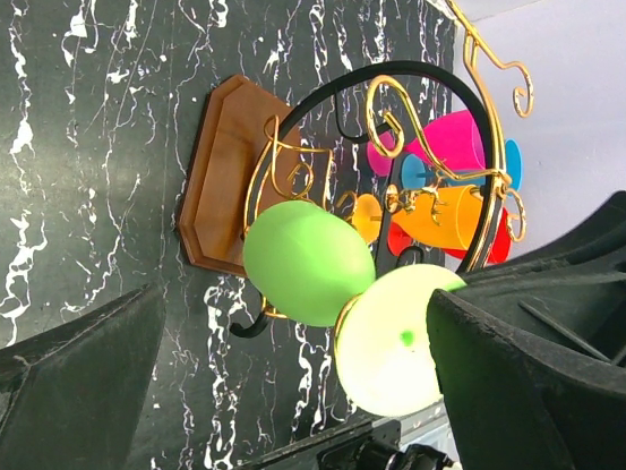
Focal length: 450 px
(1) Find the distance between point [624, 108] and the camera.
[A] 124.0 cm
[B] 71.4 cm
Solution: B
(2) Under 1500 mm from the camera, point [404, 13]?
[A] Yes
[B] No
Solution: A
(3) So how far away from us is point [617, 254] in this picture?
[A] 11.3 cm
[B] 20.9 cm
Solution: B
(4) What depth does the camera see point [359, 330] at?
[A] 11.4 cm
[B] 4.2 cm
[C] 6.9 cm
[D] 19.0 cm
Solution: D
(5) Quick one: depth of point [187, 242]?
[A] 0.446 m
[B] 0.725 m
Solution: A
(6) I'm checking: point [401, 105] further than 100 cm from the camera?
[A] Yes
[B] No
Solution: B
